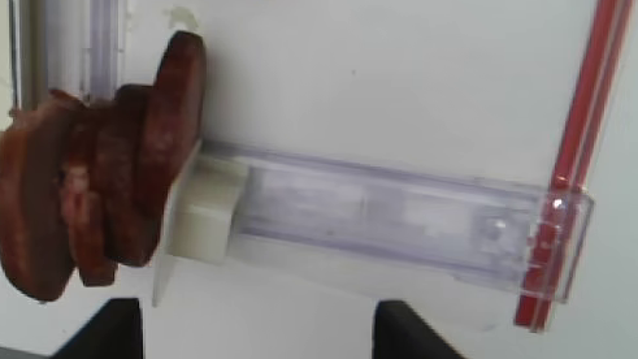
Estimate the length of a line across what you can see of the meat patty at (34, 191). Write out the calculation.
Physical span ≈ 5.4 cm
Endpoints: (28, 295), (40, 105)
Span in pixels = √((40 − 28)² + (295 − 105)²) = 190 px
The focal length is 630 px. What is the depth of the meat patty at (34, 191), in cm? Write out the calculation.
Distance = focal length × physical span ÷ span in pixels = 630 × 5.4 ÷ 190 = 17.9 cm
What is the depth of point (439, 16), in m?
0.204
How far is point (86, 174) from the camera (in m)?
0.180
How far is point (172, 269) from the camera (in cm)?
24.8
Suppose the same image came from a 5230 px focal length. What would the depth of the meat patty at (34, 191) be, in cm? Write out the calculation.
Distance = focal length × physical span ÷ span in pixels = 5230 × 5.4 ÷ 190 = 148.6 cm
